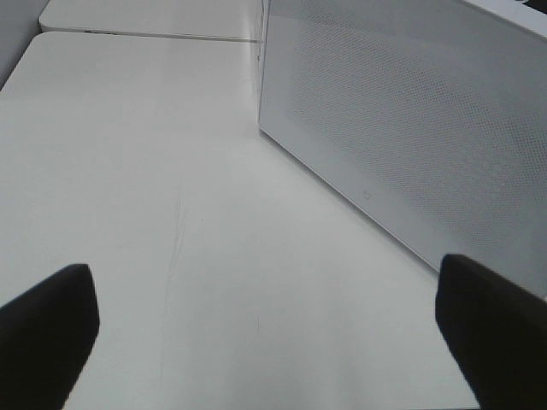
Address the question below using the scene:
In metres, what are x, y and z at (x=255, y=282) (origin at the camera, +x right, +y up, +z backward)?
(-0.015, -0.092, -0.406)

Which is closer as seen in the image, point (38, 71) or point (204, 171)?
point (204, 171)

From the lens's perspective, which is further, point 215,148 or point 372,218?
point 215,148

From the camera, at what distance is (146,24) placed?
718mm

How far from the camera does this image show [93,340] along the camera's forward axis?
12.0 cm

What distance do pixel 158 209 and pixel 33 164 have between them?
163 mm

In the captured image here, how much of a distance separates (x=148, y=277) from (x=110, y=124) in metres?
0.24

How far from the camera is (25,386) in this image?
0.287 ft

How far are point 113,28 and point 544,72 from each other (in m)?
0.64

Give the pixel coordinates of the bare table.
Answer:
[171, 171]

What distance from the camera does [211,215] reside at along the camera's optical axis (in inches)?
17.94

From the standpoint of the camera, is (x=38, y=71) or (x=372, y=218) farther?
(x=38, y=71)

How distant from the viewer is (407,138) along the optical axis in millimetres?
373

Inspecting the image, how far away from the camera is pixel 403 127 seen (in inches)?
14.54

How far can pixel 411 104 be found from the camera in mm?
352

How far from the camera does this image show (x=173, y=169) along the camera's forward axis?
0.50 meters

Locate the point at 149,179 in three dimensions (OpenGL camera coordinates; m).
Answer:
(-0.141, 0.008, -0.484)

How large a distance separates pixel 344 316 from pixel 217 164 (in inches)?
9.09
